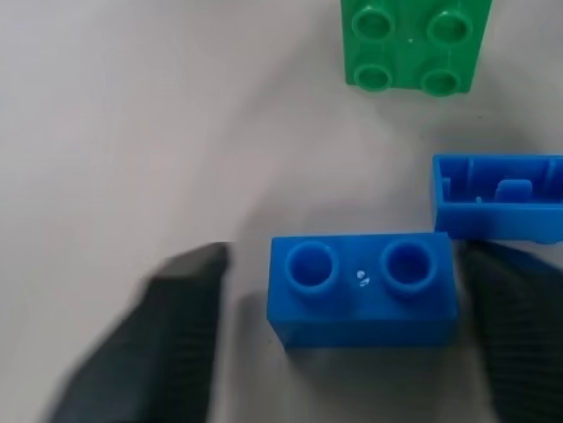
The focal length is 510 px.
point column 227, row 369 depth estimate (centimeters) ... 9.9
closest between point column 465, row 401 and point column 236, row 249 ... point column 465, row 401
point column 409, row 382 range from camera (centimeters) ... 9.3
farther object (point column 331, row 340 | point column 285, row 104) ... point column 285, row 104
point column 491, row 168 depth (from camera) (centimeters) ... 9.8
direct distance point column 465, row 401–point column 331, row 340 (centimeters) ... 2.6
